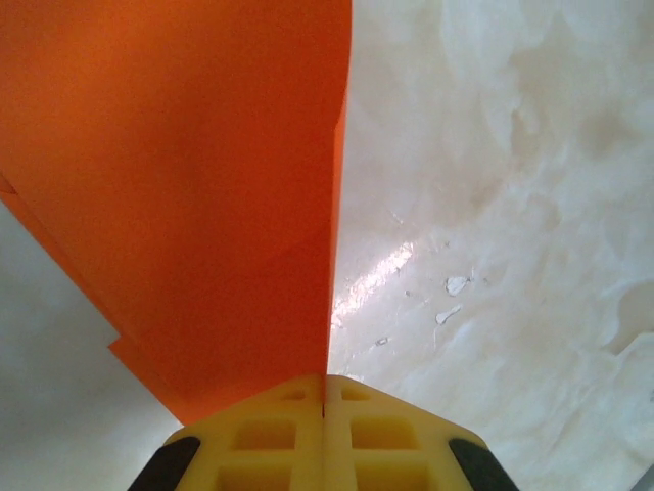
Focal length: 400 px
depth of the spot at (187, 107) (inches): 4
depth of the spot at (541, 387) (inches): 6
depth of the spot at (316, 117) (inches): 4
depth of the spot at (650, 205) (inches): 6
